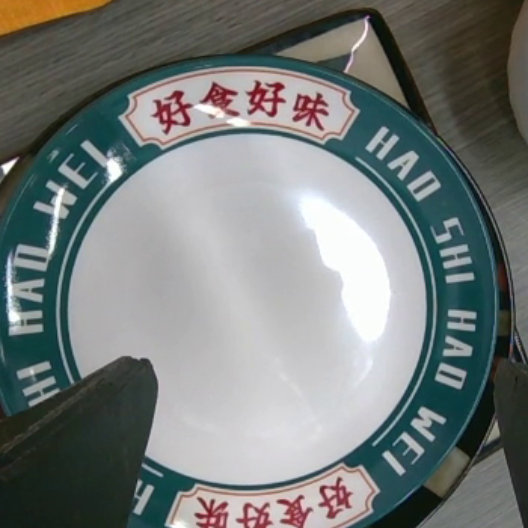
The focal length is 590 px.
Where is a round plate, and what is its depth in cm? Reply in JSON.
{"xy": [313, 234], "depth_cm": 25.0}
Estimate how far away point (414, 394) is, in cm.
26.0
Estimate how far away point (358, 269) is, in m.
0.254
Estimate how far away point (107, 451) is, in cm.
11.7
